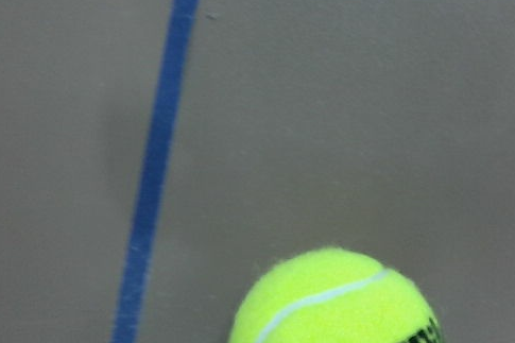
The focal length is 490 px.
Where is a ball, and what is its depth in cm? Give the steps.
Pixel: (329, 304)
Edge pixels: (242, 303), (427, 303)
Apparent span = 427 - 242 = 185 px
Real span ≈ 5.3 cm
Depth = focal length · real span / apparent span = 490 · 5.3 / 185 = 14.0 cm
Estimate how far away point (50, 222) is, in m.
0.212
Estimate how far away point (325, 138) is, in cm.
20.9
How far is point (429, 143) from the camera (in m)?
0.208
